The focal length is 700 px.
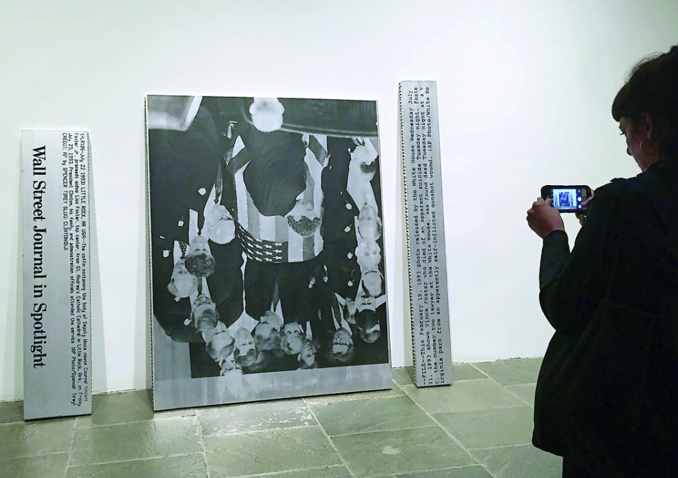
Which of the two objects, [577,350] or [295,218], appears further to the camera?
[295,218]

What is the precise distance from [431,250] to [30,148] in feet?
7.23

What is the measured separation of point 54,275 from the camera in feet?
11.6

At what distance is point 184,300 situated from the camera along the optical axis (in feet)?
11.9

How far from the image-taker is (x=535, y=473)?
9.39 feet

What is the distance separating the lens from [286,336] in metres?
3.77

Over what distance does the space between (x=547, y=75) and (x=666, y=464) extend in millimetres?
3187

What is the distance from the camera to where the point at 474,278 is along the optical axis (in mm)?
4271

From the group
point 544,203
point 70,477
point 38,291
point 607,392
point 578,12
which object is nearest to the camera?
point 607,392

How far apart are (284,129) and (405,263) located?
41.5 inches

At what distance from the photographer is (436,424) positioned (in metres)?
3.37

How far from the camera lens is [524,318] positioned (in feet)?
14.4

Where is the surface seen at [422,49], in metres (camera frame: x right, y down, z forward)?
(0.49, -1.10, 4.08)

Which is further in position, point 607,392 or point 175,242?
point 175,242

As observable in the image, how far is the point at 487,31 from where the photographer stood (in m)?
4.18

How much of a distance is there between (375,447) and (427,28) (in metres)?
2.38

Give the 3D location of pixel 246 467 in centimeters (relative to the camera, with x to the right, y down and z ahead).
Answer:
(-38, 93, 288)

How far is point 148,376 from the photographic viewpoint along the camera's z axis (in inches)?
150

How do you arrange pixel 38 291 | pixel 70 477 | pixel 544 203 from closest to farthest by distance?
pixel 544 203, pixel 70 477, pixel 38 291

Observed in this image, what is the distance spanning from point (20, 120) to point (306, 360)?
6.30 ft

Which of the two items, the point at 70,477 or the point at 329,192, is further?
the point at 329,192

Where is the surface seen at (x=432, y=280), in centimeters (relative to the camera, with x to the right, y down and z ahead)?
(53, 24, 403)

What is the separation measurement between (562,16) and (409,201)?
1545mm
